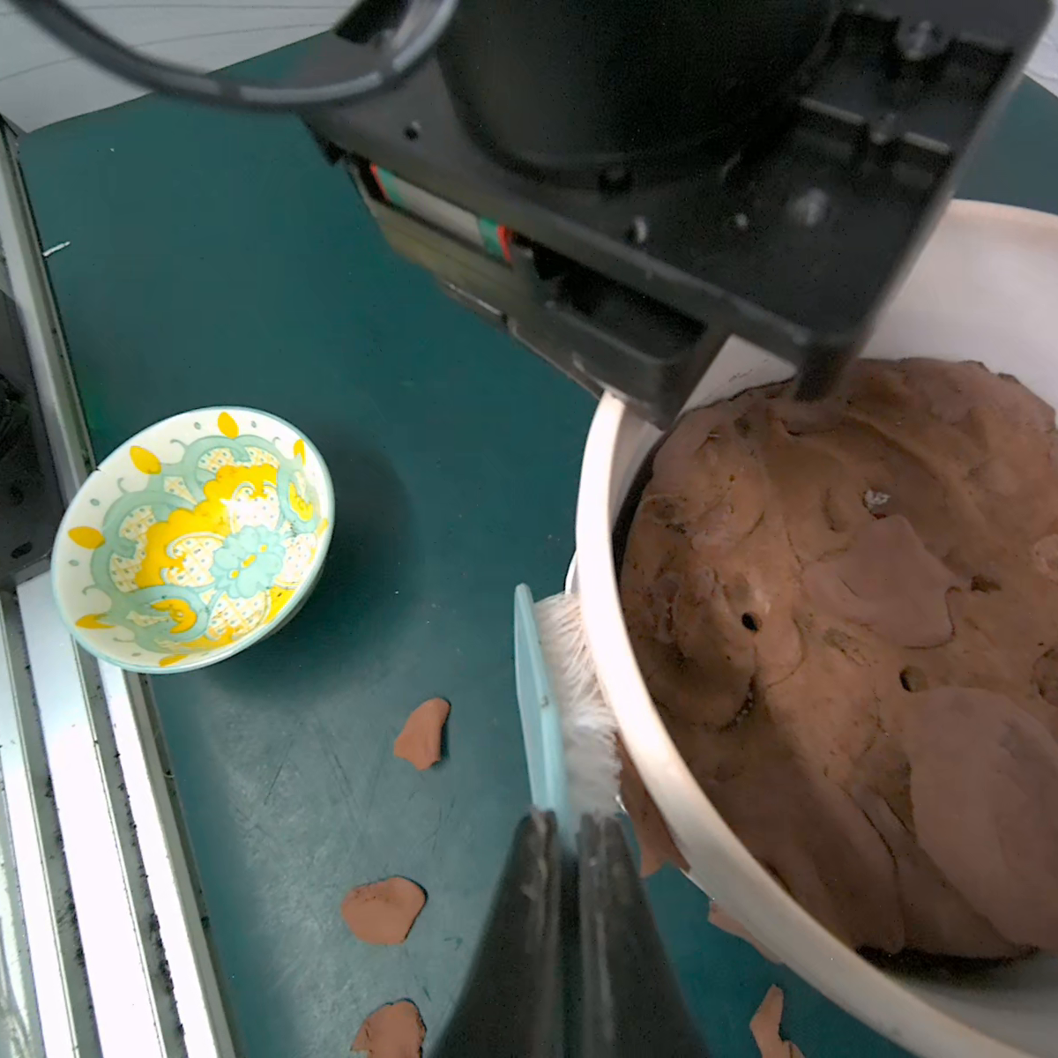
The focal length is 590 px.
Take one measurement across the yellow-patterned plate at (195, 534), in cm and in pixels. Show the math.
Real size ≈ 11.8 cm
Opposite edges: (137, 434), (250, 645)
Size in the image = √((250 − 137)² + (645 − 434)²) = 239 px
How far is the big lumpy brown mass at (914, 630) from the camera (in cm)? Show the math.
Real size ≈ 17.5 cm
Opposite edges: (907, 947), (921, 360)
Size in the image = √((921 − 907)² + (947 − 360)²) = 587 px
Depth = focal length × real size ÷ size in the image = 590 × 17.5 ÷ 587 = 17.6 cm
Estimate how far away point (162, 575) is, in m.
0.315
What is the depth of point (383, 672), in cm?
30.5
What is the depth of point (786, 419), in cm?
20.7
